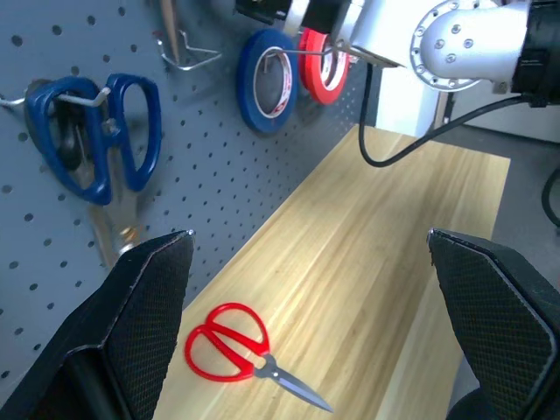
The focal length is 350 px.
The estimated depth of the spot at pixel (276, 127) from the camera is 41 cm.
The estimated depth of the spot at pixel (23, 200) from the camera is 21 cm.
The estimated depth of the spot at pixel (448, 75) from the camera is 23 cm.
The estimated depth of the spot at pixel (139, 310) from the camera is 7 cm.
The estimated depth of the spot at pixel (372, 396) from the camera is 30 cm.
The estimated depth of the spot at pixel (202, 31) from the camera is 29 cm.
